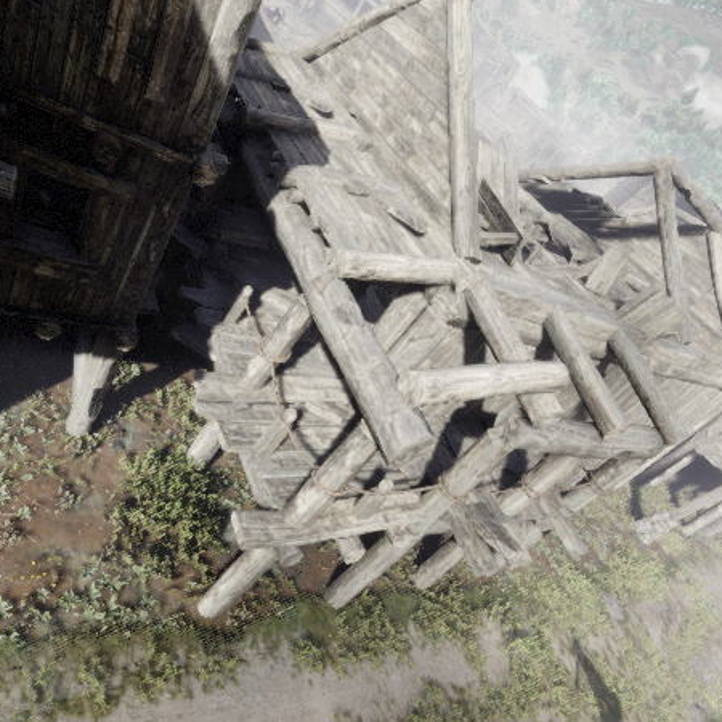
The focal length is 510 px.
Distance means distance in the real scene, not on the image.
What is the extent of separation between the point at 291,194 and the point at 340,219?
990 mm

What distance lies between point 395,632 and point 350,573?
5.61ft

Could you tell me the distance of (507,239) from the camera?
9.92 meters

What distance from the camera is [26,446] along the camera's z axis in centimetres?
788

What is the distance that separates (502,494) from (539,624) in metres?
4.55

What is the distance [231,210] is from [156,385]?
468 centimetres

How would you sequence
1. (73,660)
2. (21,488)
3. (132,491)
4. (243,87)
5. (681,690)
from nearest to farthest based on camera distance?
(73,660) < (21,488) < (132,491) < (243,87) < (681,690)

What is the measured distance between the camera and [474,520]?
876 cm

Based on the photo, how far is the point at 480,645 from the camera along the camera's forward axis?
10.6 m

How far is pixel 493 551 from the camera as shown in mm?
12282

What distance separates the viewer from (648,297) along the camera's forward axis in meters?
12.1

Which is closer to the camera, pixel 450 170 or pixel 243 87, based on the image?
pixel 450 170

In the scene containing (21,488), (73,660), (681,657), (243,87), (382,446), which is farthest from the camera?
(681,657)

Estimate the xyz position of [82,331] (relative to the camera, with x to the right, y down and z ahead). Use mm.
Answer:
(-4956, -526, 8766)

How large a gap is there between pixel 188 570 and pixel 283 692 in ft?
7.67

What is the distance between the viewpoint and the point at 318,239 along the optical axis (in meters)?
7.85

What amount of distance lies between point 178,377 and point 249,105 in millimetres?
5636

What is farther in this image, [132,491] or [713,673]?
[713,673]

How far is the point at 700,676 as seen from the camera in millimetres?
14838

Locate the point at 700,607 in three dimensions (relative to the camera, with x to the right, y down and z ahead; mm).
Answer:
(11052, 8090, 17655)

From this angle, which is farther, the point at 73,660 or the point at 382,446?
the point at 73,660

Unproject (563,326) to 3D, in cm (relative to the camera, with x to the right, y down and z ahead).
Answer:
(357, -61, 943)

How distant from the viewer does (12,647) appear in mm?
6121
